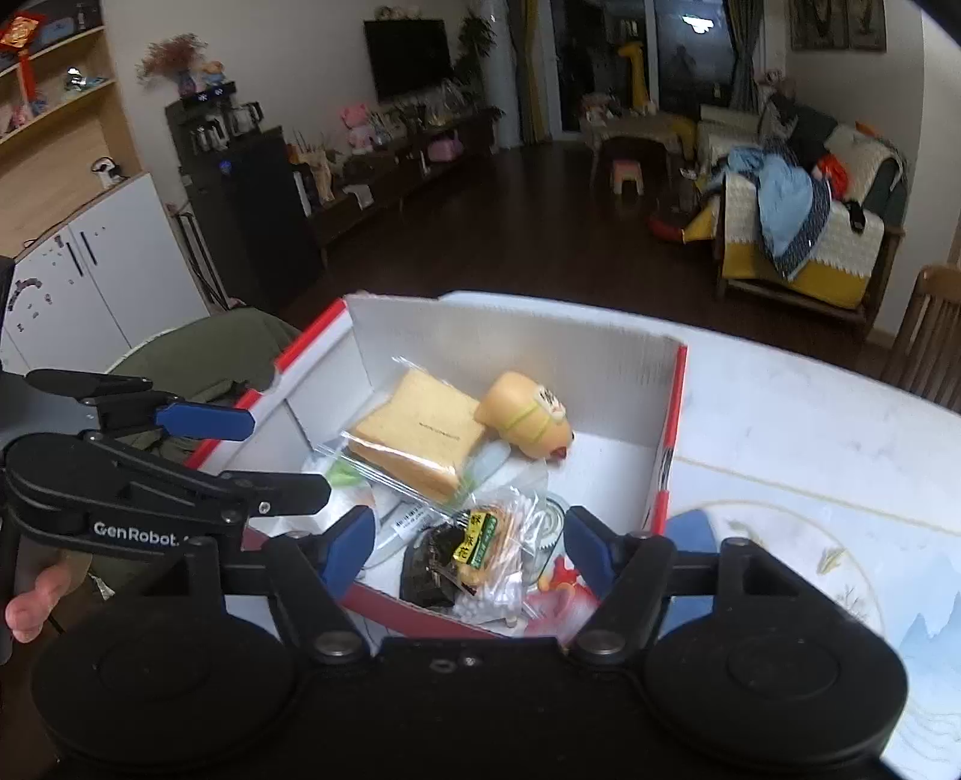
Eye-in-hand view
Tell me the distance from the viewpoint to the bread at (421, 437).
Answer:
0.301 m
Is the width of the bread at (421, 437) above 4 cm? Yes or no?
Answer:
yes
